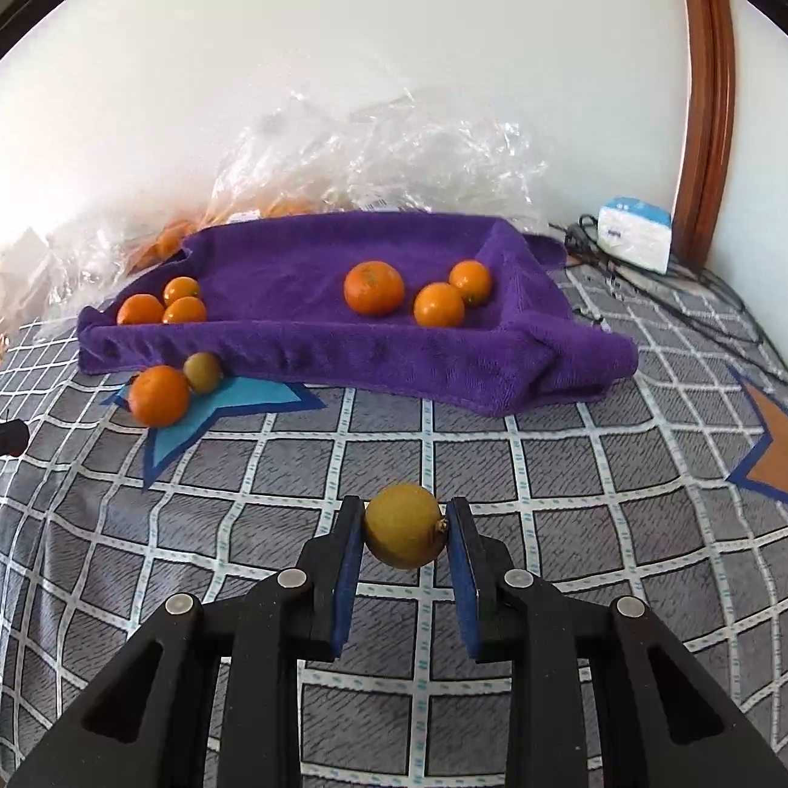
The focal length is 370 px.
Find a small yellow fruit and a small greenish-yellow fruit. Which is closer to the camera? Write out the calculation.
Small yellow fruit: at (404, 534), depth ≈ 10.3 cm
Small greenish-yellow fruit: at (202, 371), depth ≈ 20.0 cm
Depths: 10.3 < 20.0
Closer: small yellow fruit
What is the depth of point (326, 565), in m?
0.083
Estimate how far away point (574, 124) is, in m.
0.357
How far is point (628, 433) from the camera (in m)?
0.171
